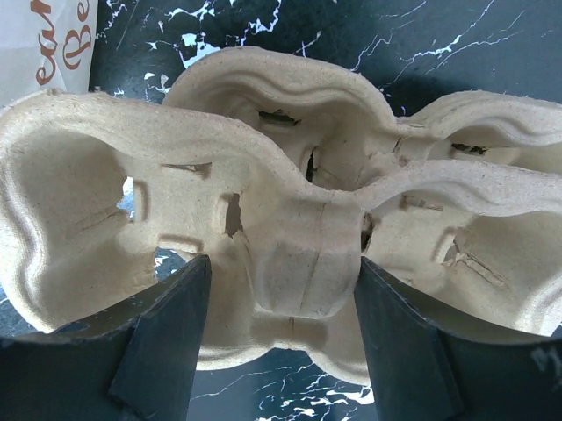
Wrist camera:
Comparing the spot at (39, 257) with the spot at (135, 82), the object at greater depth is the spot at (135, 82).
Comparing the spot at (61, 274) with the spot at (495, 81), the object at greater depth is the spot at (495, 81).
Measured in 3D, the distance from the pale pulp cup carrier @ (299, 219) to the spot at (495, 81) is 17 cm.
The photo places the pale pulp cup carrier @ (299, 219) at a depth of 11 cm.
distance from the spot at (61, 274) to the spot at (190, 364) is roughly 6 cm
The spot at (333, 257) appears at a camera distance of 12 cm.
